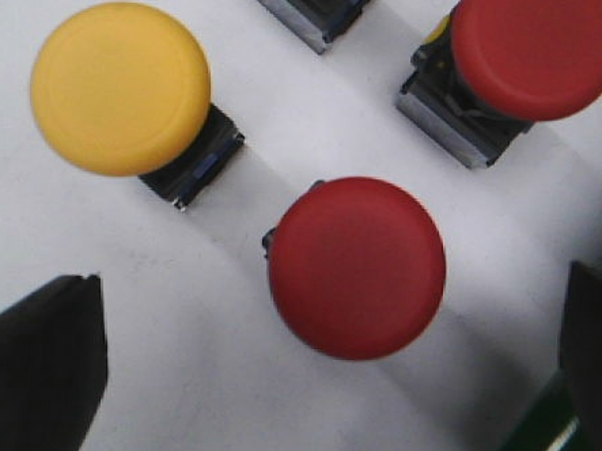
will need to grip the red button seen at <359, 266>, how wide is it
Report lengths in inches.
=> Around 1.5 inches.
